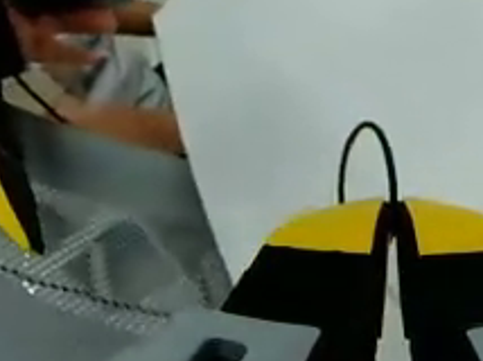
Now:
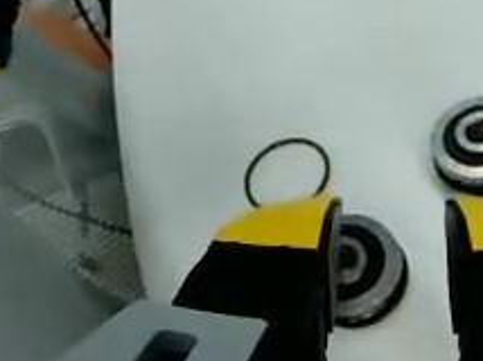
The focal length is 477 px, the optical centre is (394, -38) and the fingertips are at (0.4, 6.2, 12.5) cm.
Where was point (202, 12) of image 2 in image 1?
[263, 62]
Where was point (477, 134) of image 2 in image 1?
out of view
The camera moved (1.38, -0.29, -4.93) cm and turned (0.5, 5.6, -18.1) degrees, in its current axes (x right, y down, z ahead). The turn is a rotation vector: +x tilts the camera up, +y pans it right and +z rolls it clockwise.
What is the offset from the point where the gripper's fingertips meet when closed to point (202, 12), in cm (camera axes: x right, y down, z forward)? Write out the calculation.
Same point in image 1: (263, 62)
Lens distortion: too large to triangulate
Depth ≈ 33.9 cm
Right of the camera ≈ -14.5 cm
Down from the camera ≈ 3.8 cm
From the fingertips = (right, down, depth) − fingertips = (-14.5, 3.8, 33.9) − (0.4, 6.2, 12.5) = (-14.9, -2.4, 21.4) cm
Between the fingers? no
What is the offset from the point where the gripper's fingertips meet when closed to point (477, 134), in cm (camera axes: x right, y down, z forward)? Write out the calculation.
Same point in image 1: out of view, so can't triangulate
Depth ≈ 18.1 cm
Right of the camera ≈ 3.3 cm
Down from the camera ≈ 6.9 cm
From the fingertips = (right, down, depth) − fingertips = (3.3, 6.9, 18.1) − (0.4, 6.2, 12.5) = (2.9, 0.7, 5.6) cm
Between the fingers? no
